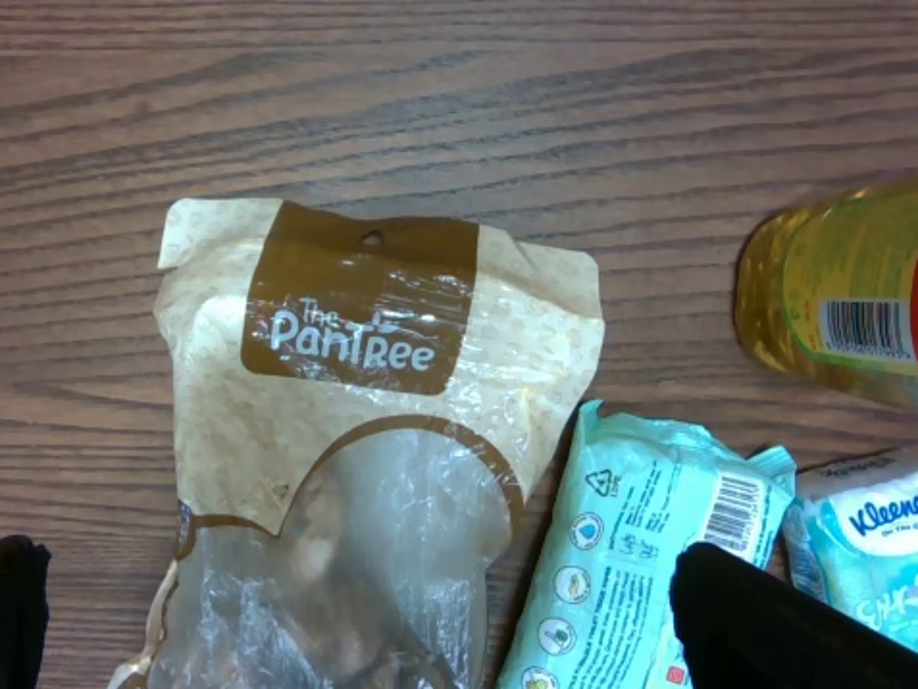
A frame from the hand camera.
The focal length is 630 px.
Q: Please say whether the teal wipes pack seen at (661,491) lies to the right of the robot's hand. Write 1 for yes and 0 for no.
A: 1
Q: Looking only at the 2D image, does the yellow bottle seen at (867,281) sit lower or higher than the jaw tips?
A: higher
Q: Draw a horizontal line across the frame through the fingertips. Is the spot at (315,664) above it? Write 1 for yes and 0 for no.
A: 0
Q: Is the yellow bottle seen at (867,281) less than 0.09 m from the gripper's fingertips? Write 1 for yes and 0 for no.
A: 0
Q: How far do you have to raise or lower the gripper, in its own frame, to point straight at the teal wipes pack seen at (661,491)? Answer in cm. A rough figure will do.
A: down 6
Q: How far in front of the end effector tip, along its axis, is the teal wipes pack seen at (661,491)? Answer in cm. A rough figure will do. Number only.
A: 10
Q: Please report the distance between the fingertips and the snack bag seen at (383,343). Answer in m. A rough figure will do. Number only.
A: 0.11
